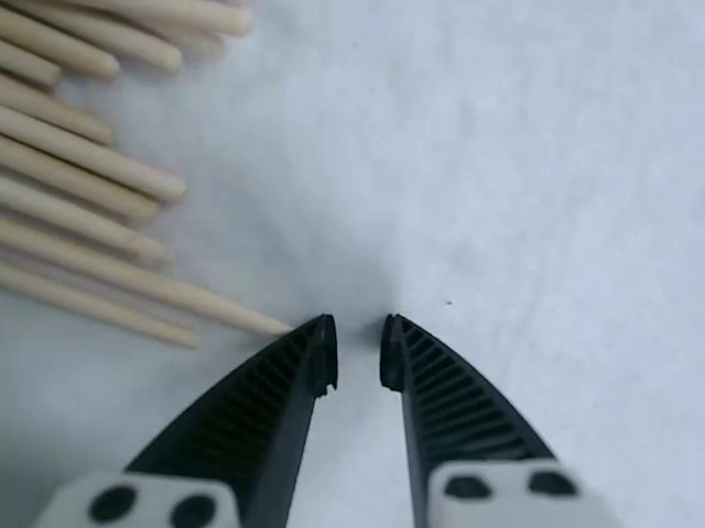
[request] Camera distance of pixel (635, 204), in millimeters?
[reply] 154 millimeters.
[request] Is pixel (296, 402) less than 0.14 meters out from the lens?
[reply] Yes.
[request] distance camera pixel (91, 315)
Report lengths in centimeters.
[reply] 13.2 centimeters.
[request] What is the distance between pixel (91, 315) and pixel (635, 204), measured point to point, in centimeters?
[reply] 16.1 centimeters.
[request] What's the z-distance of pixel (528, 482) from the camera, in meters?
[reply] 0.077 meters.
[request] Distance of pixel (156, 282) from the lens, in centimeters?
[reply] 13.3 centimeters.
